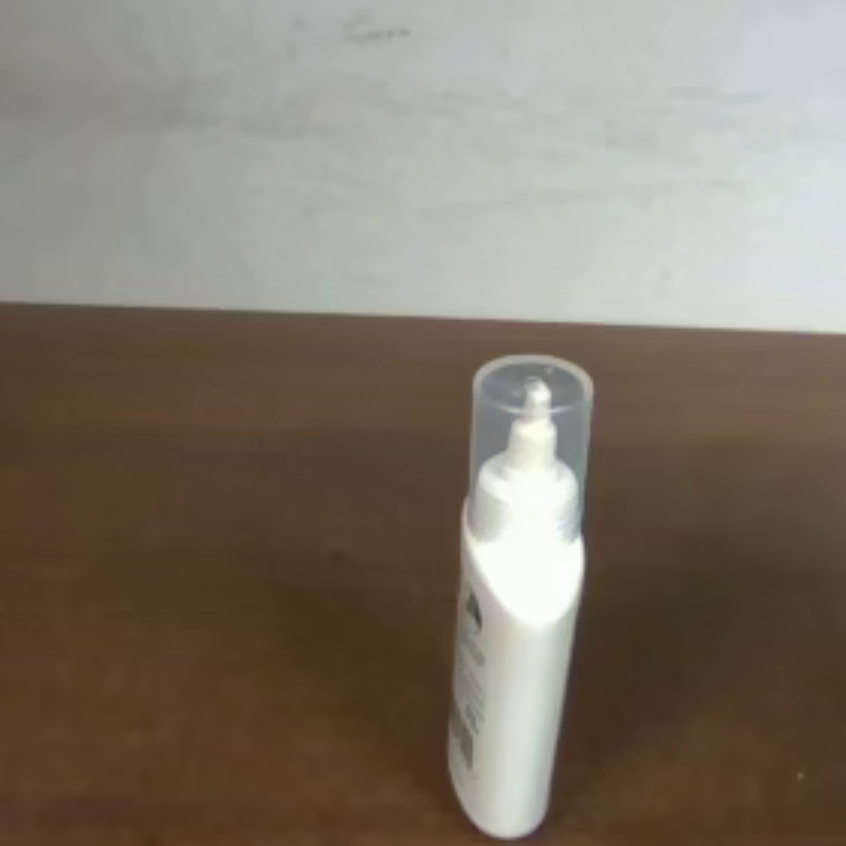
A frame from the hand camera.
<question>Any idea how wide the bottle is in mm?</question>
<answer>30</answer>
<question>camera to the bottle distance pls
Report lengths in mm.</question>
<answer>245</answer>
